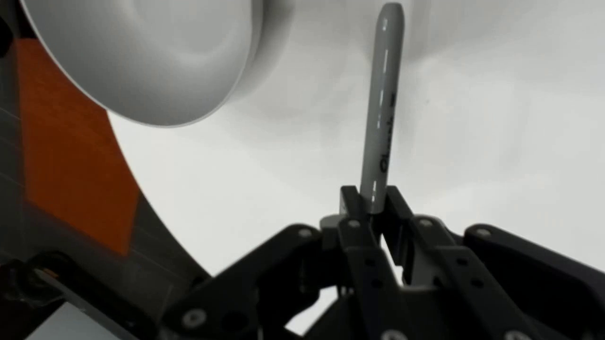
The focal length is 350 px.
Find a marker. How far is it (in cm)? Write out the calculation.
Pixel: (389, 25)
Opposite edges: (368, 106), (394, 109)
Span in pixels = sqrt((394 - 368)^2 + (109 - 106)^2) = 26 px
True span ≈ 1.1 cm
Distance from the camera = focal length * true span / span in pixels = 350 * 1.1 / 26 = 14.8 cm
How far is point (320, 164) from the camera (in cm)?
31.8
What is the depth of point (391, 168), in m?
0.30
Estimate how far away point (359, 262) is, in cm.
9.7
